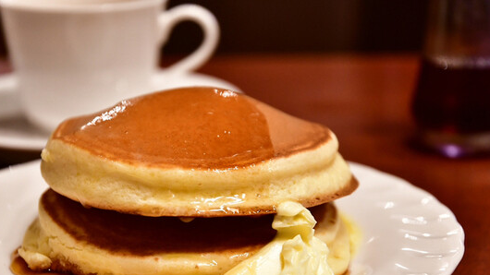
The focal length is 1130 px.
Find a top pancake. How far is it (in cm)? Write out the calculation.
Location: (194, 157)
Edges: (44, 154), (347, 165)
Size in the image = √((347 - 44)² + (165 - 154)²) = 303 px
True size ≈ 11.6 cm
Depth = focal length × true size / size in the image = 1130 × 11.6 / 303 = 43.3 cm
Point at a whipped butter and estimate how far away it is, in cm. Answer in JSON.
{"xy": [282, 268], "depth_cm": 40.9}
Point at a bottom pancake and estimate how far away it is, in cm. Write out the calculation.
Location: (160, 248)
Edges: (21, 245), (349, 248)
Size in the image = √((349 - 21)² + (248 - 245)²) = 328 px
True size ≈ 12.3 cm
Depth = focal length × true size / size in the image = 1130 × 12.3 / 328 = 42.4 cm
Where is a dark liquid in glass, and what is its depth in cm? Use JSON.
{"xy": [467, 102], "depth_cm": 61.3}
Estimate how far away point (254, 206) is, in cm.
41.8
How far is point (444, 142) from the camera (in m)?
0.64
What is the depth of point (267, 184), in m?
0.42
